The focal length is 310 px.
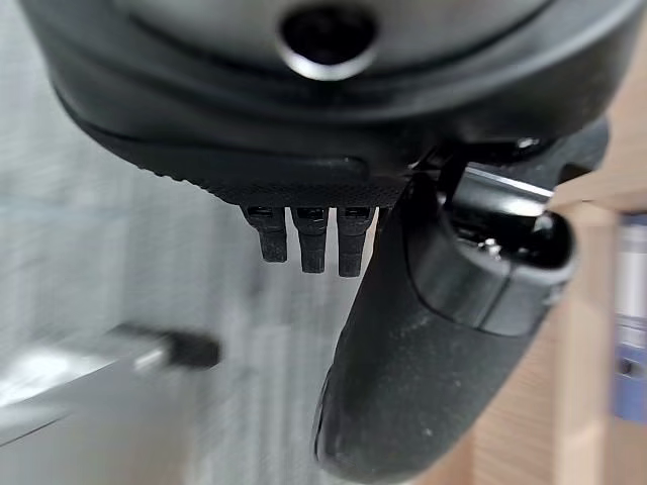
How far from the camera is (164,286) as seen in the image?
54.3cm

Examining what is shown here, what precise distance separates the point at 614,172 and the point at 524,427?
1.071ft

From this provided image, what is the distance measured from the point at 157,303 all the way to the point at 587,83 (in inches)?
24.29

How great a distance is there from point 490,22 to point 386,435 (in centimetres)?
8.3

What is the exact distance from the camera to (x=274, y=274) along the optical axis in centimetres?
63.1

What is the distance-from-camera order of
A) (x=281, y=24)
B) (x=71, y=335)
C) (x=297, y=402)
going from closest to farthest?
(x=281, y=24)
(x=71, y=335)
(x=297, y=402)

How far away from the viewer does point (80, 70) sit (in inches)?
1.70

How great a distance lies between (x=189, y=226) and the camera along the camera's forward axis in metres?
0.561

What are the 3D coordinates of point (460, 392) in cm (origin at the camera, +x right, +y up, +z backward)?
(2.6, -3.0, -6.6)

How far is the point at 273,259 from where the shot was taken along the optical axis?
0.593 feet

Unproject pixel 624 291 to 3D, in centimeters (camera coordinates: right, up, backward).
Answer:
(37.3, -4.8, -39.9)

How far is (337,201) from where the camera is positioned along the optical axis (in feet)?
0.323

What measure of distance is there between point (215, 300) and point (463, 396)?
57.9 cm

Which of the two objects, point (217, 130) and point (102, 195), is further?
point (102, 195)

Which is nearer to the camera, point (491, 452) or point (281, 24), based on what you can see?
point (281, 24)

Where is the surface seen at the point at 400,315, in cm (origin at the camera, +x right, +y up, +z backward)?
(1.3, -1.2, -6.2)

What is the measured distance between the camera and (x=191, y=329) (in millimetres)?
562

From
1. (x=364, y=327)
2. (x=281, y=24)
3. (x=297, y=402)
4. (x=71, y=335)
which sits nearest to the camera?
(x=281, y=24)

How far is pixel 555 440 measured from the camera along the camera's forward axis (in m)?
0.369

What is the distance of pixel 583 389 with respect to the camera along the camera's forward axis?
1.227 ft

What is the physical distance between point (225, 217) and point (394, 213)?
57.3cm

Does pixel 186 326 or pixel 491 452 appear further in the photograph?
pixel 186 326

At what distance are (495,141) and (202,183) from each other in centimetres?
6.3
